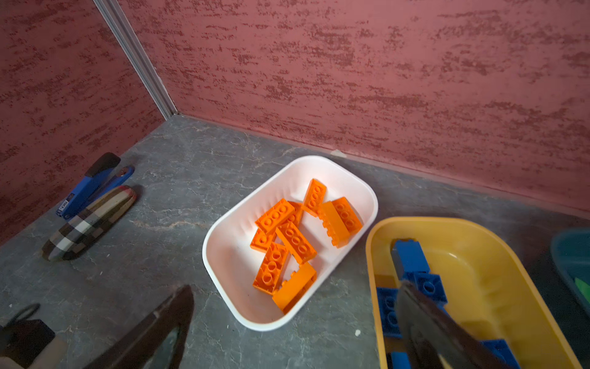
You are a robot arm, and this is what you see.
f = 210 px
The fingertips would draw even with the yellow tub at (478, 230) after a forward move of 14.0 centimetres.
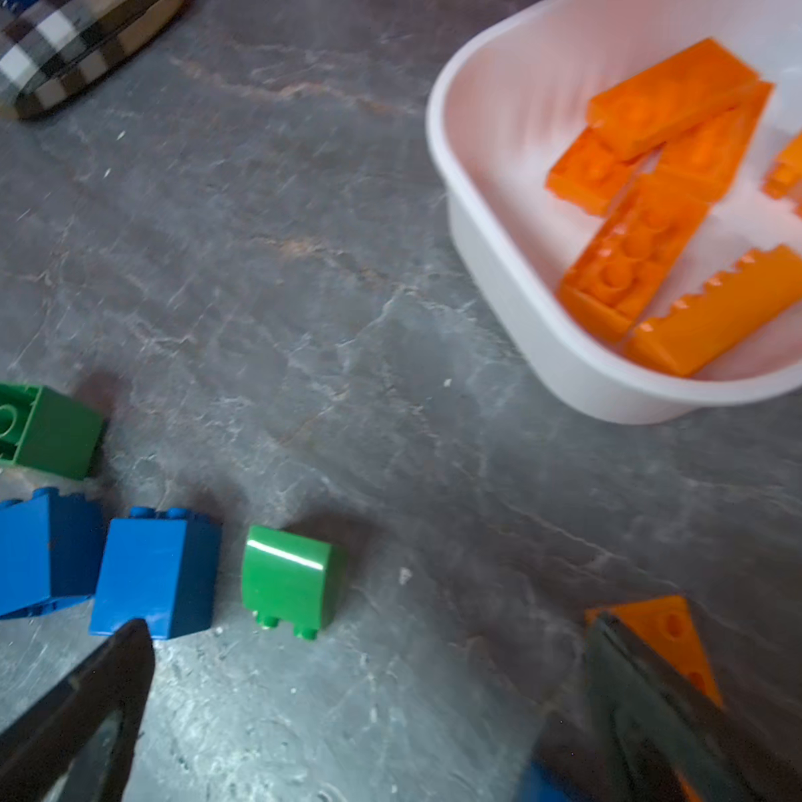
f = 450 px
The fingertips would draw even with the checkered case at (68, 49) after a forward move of 28.8 centimetres.
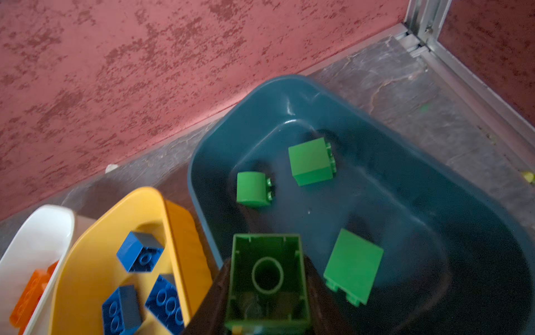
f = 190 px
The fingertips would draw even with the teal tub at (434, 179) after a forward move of 4.5 centimetres.
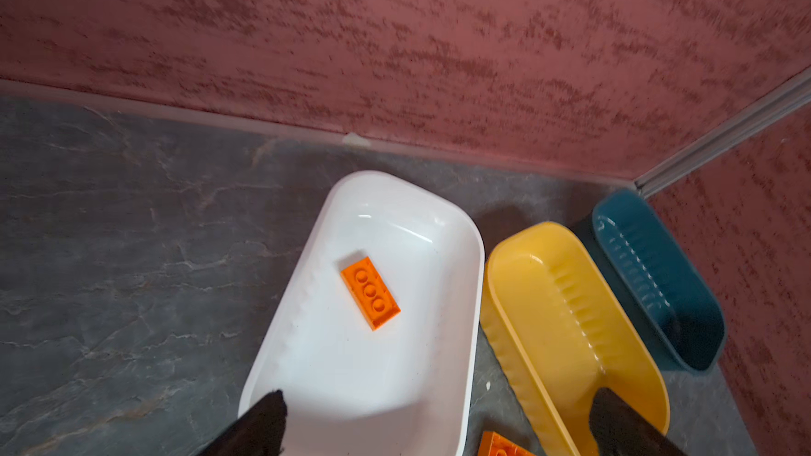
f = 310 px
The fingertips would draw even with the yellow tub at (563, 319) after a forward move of 25.5 centimetres.
